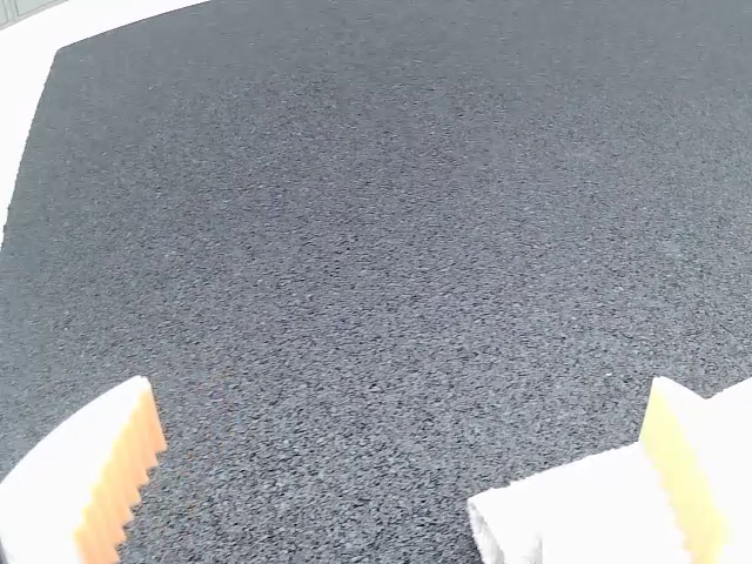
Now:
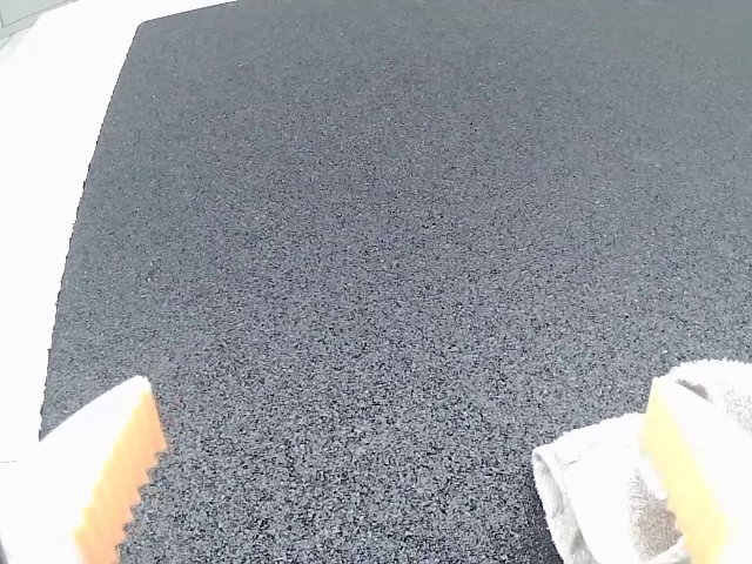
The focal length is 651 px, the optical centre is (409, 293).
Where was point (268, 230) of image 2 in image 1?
[176, 271]
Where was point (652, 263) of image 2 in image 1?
[590, 274]
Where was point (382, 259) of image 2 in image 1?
[294, 294]
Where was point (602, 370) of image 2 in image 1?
[539, 401]
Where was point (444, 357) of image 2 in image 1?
[364, 401]
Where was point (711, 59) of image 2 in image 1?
[648, 37]
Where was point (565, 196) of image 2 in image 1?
[491, 205]
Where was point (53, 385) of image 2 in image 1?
out of view
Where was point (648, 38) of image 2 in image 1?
[578, 19]
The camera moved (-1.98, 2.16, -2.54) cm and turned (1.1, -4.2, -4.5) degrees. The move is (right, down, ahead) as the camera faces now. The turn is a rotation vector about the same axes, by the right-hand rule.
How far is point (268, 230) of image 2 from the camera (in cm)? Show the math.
Match in image 1: (176, 271)
Lens distortion: too large to triangulate
Depth by eye ≈ 37.2 cm
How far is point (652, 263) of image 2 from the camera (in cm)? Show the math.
Match in image 1: (590, 274)
Lens distortion: too large to triangulate
Depth by eye ≈ 35.3 cm
